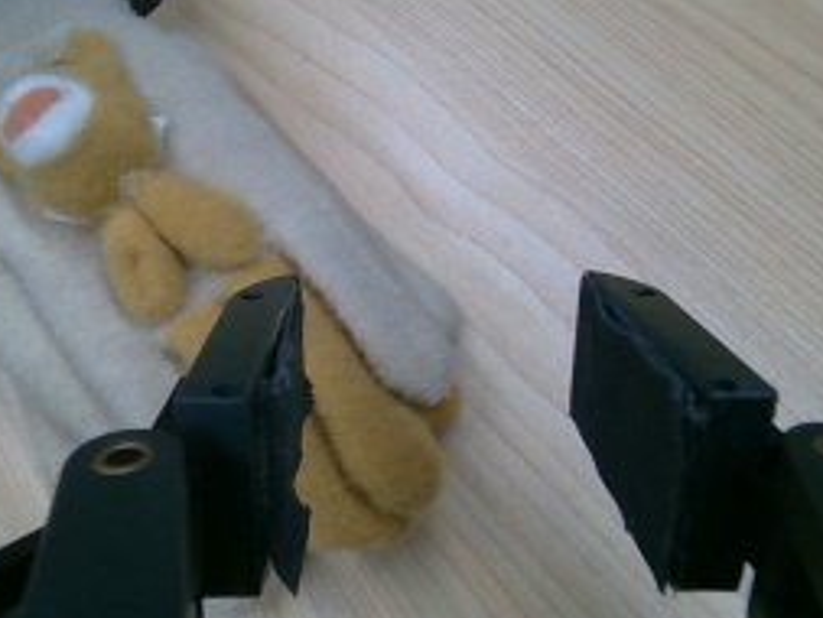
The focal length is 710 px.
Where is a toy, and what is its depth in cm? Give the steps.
Pixel: (17, 76)
Opposite edges: (23, 394), (282, 138)
Span in pixels = sqrt((282 - 23)**2 + (394 - 138)**2) = 364 px
Physical span ~ 8.9 cm
Depth = focal length * physical span / span in pixels = 710 * 8.9 / 364 = 17.4 cm
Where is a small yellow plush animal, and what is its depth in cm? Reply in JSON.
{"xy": [66, 141], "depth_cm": 15.6}
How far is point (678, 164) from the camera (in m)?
0.20
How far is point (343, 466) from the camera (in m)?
0.15
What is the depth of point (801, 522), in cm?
6.2
